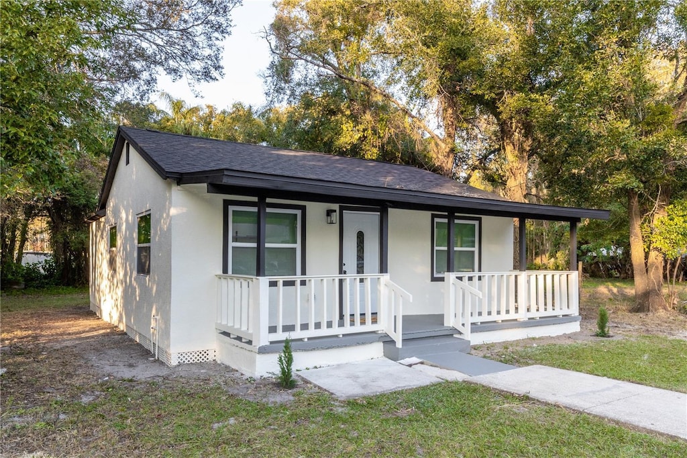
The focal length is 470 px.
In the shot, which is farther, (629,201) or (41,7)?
(629,201)

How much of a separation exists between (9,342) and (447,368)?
7.29m

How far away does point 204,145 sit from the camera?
27.8 ft

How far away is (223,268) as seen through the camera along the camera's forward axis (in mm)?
6652

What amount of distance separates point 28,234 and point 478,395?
66.9 ft

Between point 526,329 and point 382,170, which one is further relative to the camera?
point 382,170

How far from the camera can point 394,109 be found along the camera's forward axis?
49.0 feet

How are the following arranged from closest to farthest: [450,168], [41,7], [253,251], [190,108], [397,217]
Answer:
1. [41,7]
2. [253,251]
3. [397,217]
4. [450,168]
5. [190,108]

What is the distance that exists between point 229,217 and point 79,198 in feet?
39.3

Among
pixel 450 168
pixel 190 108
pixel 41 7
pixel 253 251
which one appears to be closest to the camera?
pixel 41 7

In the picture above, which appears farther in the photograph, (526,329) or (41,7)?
(526,329)

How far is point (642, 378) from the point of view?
5.44m

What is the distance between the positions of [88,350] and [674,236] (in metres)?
12.0

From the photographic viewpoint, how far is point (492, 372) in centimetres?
577

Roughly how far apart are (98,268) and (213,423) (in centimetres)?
936

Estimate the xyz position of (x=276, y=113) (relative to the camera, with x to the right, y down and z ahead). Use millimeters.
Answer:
(-2646, -4561, 18453)

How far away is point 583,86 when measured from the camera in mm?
10078

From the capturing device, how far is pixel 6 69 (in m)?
4.79

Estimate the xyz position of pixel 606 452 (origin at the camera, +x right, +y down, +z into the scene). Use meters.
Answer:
(1.95, 1.65, 3.45)

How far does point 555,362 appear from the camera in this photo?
248 inches

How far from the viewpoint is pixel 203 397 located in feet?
16.0

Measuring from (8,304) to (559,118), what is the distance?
50.8 ft

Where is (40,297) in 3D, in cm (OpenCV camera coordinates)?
(-978, 222, 1503)
